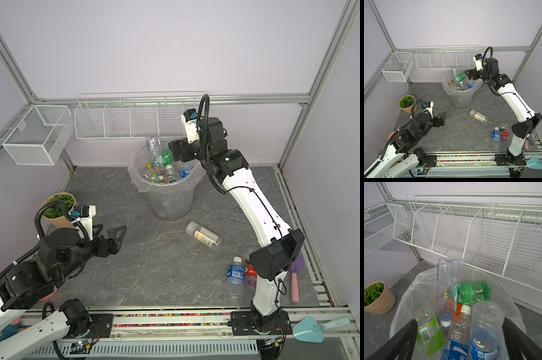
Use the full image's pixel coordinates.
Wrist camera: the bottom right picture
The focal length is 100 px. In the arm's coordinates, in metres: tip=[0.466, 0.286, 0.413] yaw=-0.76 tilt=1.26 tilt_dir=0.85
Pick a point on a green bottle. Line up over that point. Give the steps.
Green bottle: pixel (471, 291)
Where the gripper would land: (470, 355)
Offset right in the picture ≈ 0.017 m
Offset up in the picture ≈ 0.125 m
Picture right, in the arm's axes = (cos(yaw), sin(yaw)) = (cos(-0.76), sin(-0.76)) = (0.725, -0.689)
Picture up, in the arm's axes = (-sin(yaw), cos(yaw)) = (0.689, 0.725)
Move = offset right · picture right + offset up · picture up = 0.017 · (0.725, -0.689) + 0.125 · (0.689, 0.725) = (0.098, 0.079) m
Goal = tip + move = (0.466, 0.286) + (0.098, 0.079) = (0.564, 0.365) m
Distance to move = √(0.098² + 0.079²) = 0.126 m
Lined up already (within 0.02 m)? 0.126 ≥ 0.02, so no
